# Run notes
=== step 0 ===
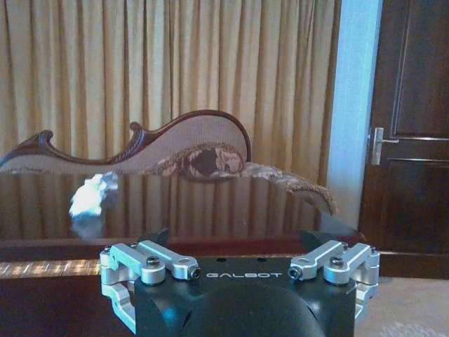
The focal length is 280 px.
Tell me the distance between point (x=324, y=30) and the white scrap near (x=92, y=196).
about 277 centimetres
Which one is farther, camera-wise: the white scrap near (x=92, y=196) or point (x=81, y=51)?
point (x=81, y=51)
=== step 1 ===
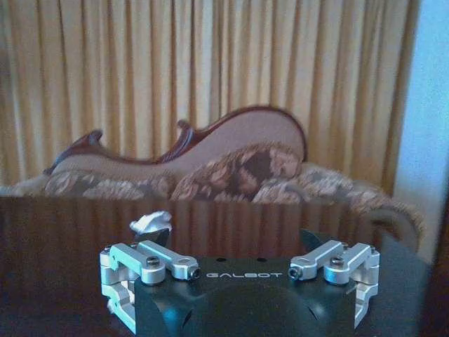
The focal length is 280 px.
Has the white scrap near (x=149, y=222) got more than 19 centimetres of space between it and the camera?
yes
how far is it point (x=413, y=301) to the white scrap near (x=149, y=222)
about 36 centimetres
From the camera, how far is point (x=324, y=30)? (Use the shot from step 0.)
about 255 centimetres
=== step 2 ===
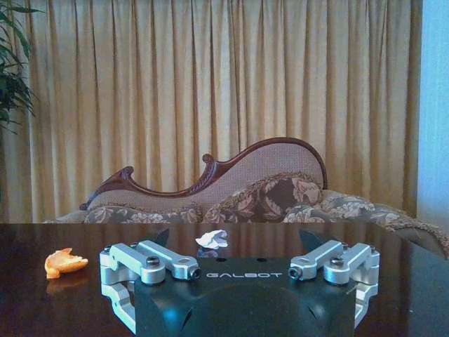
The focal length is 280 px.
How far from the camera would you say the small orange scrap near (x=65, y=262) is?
about 43 centimetres
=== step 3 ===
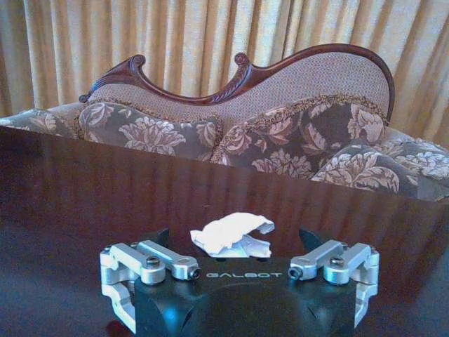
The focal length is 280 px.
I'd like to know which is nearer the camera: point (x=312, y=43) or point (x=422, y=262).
point (x=422, y=262)
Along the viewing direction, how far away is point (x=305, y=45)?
about 184 centimetres
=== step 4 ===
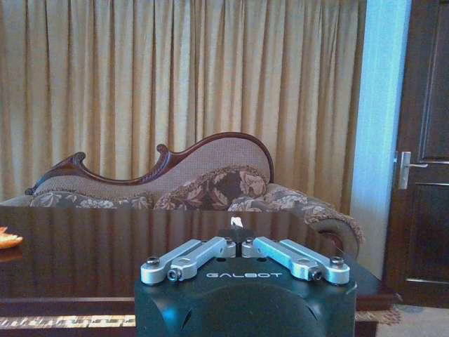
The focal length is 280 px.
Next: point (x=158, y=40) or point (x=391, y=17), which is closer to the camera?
point (x=391, y=17)
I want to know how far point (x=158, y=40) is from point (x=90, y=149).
about 110 centimetres
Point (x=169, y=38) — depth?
about 233 centimetres
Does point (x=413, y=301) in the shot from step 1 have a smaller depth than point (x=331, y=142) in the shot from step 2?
yes
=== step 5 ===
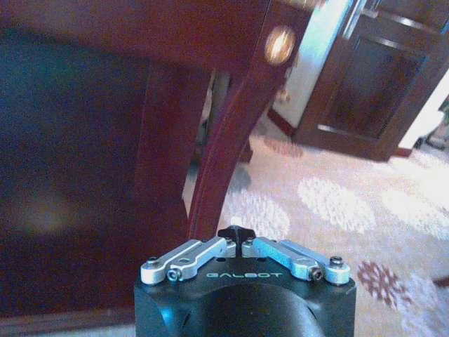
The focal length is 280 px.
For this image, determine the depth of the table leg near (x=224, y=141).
about 52 centimetres
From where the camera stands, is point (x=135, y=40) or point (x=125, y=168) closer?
point (x=135, y=40)
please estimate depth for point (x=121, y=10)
about 32 centimetres
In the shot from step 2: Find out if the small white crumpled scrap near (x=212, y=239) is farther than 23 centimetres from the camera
yes
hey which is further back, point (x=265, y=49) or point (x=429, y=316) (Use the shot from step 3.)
point (x=265, y=49)
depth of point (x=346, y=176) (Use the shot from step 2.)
about 241 centimetres
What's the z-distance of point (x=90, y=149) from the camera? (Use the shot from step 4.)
about 236 centimetres
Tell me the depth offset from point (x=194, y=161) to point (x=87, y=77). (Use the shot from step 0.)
about 57 centimetres
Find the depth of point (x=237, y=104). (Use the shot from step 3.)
about 146 centimetres
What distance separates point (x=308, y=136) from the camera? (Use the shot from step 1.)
about 231 centimetres
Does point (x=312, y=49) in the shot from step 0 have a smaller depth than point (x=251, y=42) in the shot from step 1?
no
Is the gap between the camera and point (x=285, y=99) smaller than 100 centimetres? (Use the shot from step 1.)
no
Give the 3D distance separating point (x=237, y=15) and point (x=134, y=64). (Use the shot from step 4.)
about 101 centimetres
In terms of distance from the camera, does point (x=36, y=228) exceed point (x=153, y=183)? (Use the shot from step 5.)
no
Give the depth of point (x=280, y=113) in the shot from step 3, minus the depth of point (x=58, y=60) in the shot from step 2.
-114 centimetres
